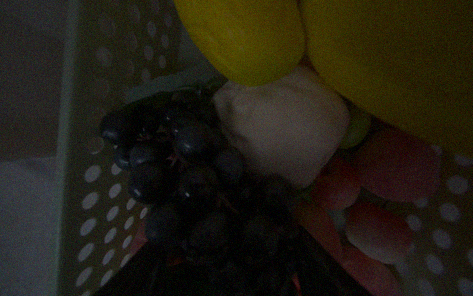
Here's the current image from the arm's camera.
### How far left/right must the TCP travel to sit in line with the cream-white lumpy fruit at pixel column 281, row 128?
2.5 centimetres right

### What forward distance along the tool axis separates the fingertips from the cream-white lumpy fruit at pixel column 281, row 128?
approx. 0.9 centimetres

